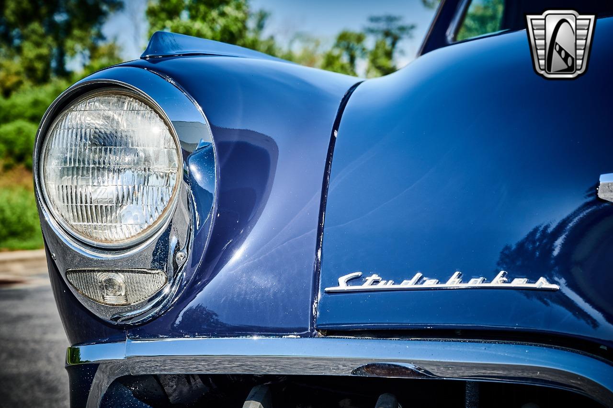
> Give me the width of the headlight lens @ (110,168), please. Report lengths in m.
About 0.180 m.
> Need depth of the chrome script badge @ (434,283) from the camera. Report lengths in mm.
About 895 mm.
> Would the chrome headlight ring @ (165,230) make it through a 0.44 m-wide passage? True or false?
True.
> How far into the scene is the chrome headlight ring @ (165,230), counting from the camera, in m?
About 0.952 m.
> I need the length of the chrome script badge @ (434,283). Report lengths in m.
About 0.245 m.
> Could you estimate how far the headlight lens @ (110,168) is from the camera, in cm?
About 98.0 cm.
